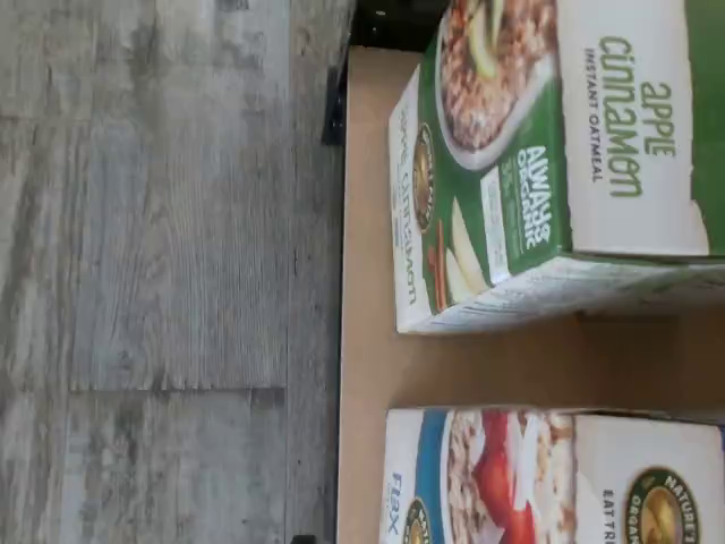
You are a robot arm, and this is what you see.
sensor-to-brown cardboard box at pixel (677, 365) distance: 0.40m
